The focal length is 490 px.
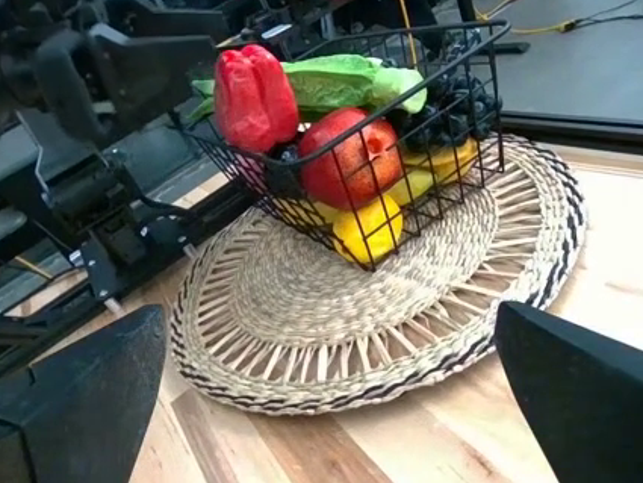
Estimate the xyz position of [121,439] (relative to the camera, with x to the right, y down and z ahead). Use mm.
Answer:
(-34, 34, 82)

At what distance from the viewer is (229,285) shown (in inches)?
18.90

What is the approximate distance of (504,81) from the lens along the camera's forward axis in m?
2.604

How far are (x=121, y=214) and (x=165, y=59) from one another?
28.9cm

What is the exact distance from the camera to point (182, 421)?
36.3 centimetres

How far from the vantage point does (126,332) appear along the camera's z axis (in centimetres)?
8.6

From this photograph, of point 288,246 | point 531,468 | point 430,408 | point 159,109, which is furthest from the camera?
point 288,246

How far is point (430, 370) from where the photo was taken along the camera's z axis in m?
0.304

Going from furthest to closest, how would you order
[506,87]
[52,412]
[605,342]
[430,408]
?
[506,87]
[430,408]
[605,342]
[52,412]

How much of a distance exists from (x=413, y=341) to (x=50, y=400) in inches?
11.48

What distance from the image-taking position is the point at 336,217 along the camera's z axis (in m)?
0.401

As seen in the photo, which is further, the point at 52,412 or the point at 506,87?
the point at 506,87

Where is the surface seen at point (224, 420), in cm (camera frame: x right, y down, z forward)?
(-7.0, 12.8, 34.7)

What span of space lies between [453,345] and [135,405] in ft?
0.844

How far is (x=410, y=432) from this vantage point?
284 mm

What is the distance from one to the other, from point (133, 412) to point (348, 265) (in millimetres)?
344

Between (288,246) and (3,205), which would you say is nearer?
(288,246)

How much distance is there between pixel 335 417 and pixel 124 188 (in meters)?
0.371

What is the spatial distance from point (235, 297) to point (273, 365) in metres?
0.112

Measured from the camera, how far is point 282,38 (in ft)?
7.172

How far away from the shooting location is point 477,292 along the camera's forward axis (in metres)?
0.345

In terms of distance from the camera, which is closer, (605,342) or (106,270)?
(605,342)

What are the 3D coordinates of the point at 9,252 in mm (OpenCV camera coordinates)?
(-536, 18, 808)
